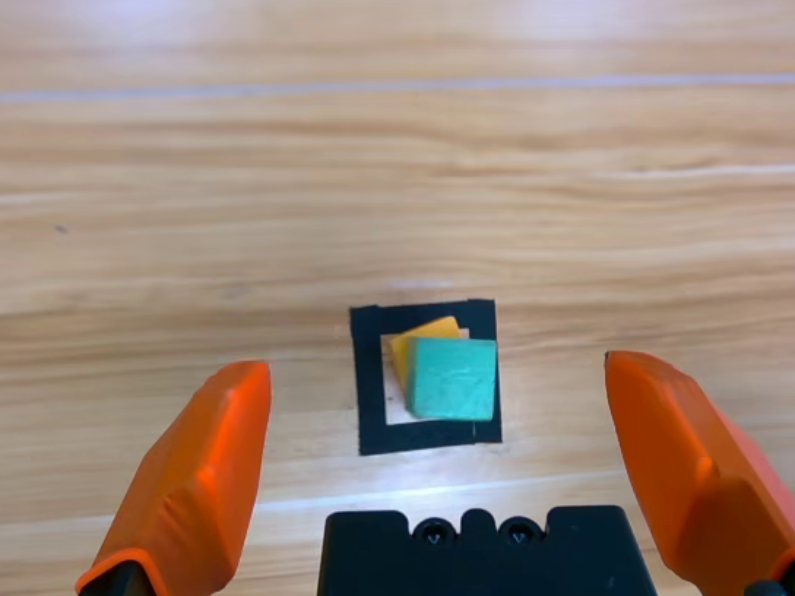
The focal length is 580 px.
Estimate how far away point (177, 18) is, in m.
0.39
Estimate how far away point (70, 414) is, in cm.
38.2
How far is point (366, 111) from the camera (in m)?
0.40
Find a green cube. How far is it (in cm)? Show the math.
Location: (452, 380)
Edge pixels: (409, 376), (494, 381)
Size in pixels = √((494 − 409)² + (381 − 376)²) = 85 px
Actual size ≈ 4.2 cm
Distance from the camera = focal length × actual size ÷ size in pixels = 580 × 4.2 ÷ 85 = 28.7 cm
